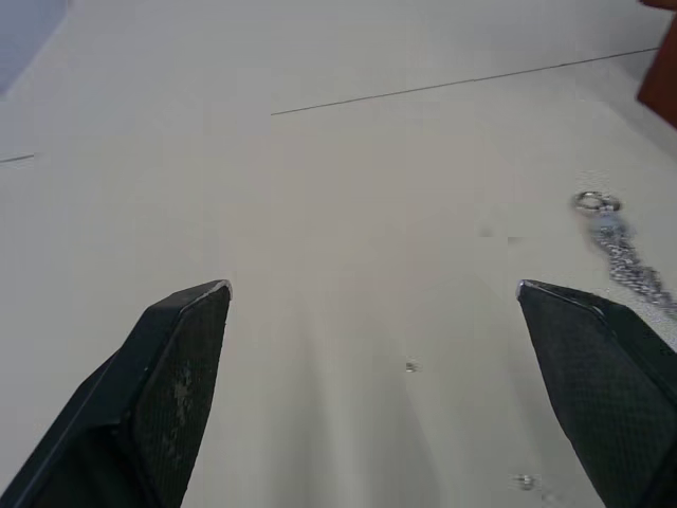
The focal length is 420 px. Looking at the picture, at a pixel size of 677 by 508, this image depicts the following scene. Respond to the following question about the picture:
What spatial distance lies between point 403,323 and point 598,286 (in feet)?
0.270

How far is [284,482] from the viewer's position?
0.436 feet

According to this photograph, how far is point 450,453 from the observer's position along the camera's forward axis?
0.440 ft

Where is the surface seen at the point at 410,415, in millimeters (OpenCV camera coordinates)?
(25, 57, 145)

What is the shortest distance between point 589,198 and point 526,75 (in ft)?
0.427

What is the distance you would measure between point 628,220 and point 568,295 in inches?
5.73

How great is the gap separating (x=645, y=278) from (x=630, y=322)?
0.129 metres

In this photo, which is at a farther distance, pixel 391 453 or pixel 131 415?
pixel 391 453

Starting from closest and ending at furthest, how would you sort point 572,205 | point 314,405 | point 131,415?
point 131,415 → point 314,405 → point 572,205

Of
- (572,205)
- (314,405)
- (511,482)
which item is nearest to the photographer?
(511,482)

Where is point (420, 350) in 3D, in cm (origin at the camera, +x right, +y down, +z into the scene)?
(3.1, 3.8, 16.0)

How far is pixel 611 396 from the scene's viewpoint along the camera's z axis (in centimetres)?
6.7

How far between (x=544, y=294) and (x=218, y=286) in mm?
70

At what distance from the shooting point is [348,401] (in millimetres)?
151

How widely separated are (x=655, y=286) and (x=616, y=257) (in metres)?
0.018

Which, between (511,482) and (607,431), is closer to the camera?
(607,431)

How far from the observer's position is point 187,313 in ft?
0.243

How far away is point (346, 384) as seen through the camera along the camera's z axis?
155 mm

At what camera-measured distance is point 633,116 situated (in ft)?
0.810

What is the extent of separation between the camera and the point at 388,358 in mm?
160

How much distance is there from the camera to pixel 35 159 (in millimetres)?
289

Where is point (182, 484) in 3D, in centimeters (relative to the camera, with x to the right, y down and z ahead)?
(-2.6, 3.9, 6.9)

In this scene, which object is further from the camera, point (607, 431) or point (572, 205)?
point (572, 205)
